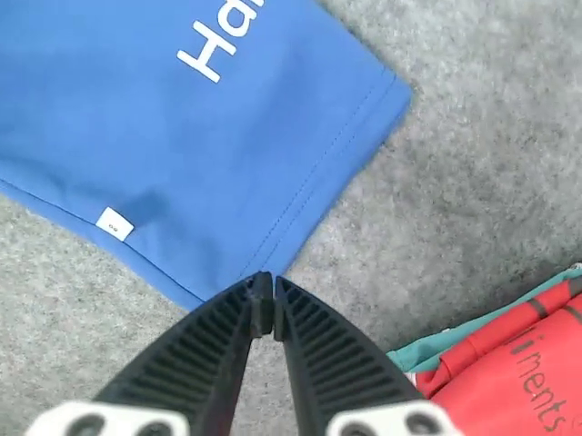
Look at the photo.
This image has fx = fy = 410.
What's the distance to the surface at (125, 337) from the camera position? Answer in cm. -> I'd estimate 22.5 cm.
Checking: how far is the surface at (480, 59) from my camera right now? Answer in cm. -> Estimated at 20.3 cm.
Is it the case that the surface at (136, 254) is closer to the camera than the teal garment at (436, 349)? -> Yep.
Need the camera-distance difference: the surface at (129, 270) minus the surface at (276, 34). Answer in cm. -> The surface at (129, 270) is 3.7 cm farther back.
